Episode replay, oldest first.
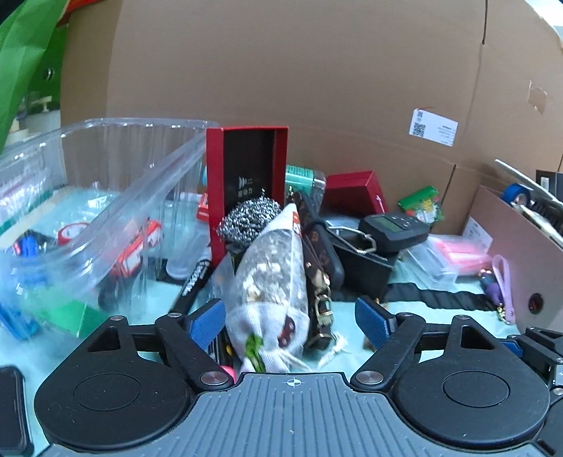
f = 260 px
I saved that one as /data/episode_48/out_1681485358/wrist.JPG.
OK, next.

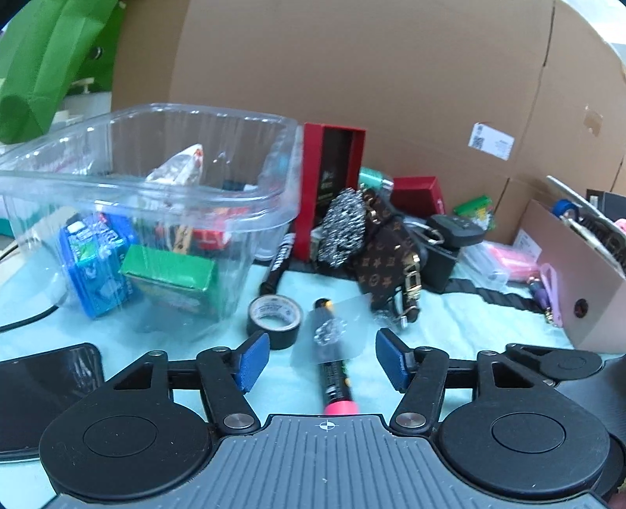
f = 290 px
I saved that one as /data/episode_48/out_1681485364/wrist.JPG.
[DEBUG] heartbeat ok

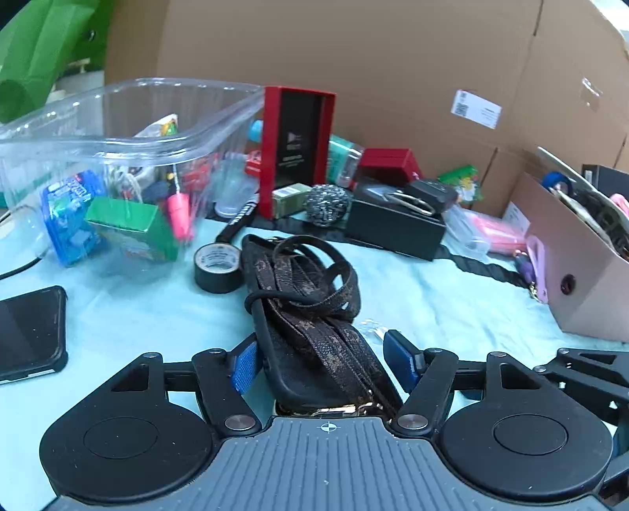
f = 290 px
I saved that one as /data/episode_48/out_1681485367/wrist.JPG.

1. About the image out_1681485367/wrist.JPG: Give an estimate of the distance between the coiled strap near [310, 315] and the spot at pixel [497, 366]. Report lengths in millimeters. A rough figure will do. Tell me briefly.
I'd say 93 mm.
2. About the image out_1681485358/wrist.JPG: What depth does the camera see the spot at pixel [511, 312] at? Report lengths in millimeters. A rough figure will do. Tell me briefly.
231 mm or so.
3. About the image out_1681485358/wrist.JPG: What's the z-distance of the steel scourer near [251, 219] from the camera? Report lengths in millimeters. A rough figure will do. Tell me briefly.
Estimated at 225 mm.
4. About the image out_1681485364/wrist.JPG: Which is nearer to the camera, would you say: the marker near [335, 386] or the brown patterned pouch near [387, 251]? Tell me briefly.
The nearer one is the marker.
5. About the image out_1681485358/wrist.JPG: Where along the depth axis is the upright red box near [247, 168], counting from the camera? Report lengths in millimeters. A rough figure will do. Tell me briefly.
About 252 mm.
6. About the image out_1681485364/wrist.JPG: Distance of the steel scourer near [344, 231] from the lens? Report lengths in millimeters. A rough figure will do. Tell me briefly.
Maybe 276 mm.
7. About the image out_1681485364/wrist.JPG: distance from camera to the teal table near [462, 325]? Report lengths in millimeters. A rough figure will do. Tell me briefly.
Roughly 267 mm.
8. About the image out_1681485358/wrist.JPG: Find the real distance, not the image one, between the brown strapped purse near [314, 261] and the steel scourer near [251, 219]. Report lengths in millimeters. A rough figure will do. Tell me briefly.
I'd say 68 mm.
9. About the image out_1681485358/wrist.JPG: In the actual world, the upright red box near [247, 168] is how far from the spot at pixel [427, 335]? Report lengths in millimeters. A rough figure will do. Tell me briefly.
Somewhere around 215 mm.
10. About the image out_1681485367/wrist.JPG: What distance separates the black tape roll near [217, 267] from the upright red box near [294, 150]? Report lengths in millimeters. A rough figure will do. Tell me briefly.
About 168 mm apart.
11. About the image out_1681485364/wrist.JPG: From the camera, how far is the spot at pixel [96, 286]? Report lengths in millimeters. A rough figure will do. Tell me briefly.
The camera is 154 mm from the spot at pixel [96, 286].
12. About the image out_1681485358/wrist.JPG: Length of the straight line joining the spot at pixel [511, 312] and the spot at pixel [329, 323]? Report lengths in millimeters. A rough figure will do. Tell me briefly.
roughly 269 mm
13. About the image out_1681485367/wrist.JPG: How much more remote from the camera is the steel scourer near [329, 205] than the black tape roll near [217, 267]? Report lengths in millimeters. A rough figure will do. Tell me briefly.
Estimated 90 mm.
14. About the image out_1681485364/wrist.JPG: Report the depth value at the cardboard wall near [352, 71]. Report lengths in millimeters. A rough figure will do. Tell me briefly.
The depth is 325 mm.
